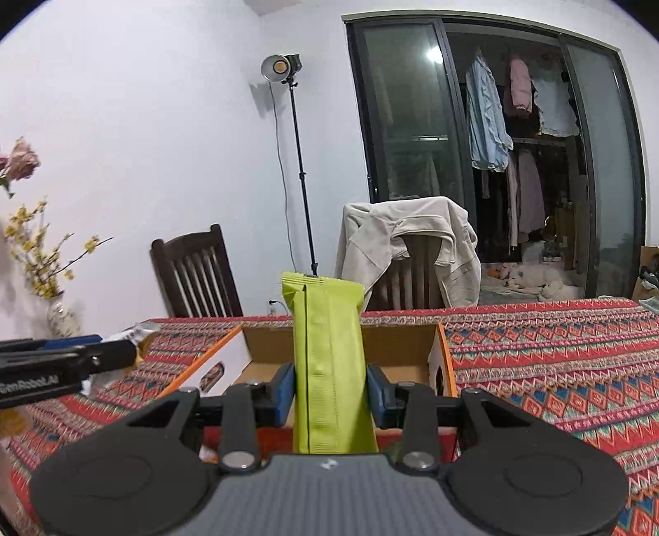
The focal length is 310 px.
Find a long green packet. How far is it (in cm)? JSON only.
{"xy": [333, 415], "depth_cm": 11.4}
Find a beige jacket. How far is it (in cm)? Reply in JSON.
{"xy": [371, 229], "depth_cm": 113.7}
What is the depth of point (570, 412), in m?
0.270
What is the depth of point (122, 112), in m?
0.660
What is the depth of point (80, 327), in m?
0.577
